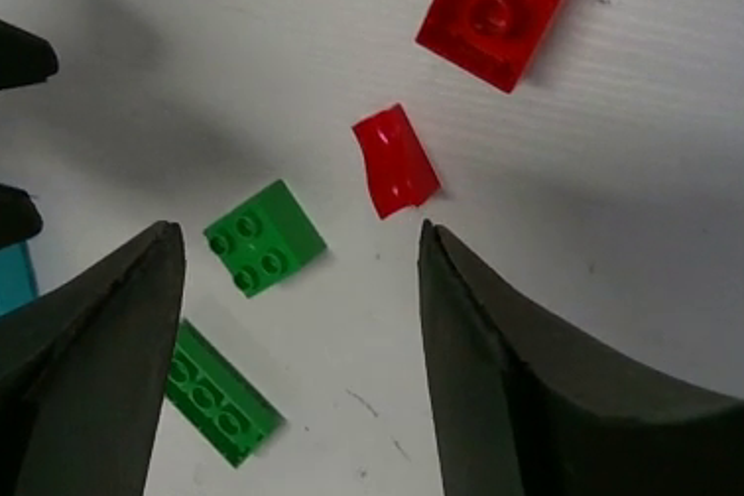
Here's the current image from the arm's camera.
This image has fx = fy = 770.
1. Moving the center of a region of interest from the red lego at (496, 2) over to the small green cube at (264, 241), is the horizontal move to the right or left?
left
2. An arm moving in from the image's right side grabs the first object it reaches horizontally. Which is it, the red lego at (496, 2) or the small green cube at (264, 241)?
the red lego
